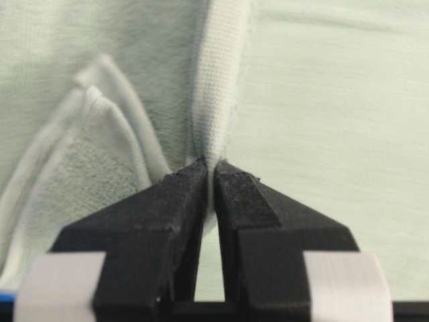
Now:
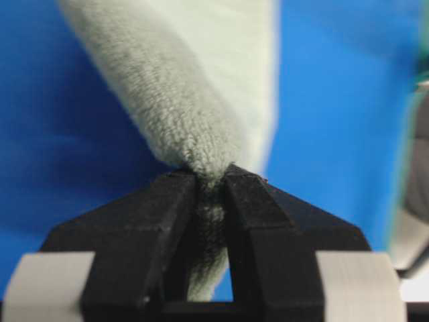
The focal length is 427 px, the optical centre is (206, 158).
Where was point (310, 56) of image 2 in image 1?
out of view
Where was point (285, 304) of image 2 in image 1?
on the gripper
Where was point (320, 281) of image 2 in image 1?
on the gripper
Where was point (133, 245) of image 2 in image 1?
on the gripper
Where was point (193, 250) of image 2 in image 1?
moved
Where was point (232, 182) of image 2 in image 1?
on the gripper
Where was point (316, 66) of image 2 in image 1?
out of view
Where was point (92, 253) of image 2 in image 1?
on the gripper
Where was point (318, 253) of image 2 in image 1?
on the gripper
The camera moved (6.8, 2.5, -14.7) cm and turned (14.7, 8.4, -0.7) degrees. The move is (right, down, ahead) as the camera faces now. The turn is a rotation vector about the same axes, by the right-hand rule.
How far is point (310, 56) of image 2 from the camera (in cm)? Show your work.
Same point in image 1: out of view, so can't triangulate
Estimated depth ≈ 37.6 cm
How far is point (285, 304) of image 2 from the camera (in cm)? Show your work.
Same point in image 1: it moves with the camera, so can't triangulate
Estimated depth ≈ 7.0 cm
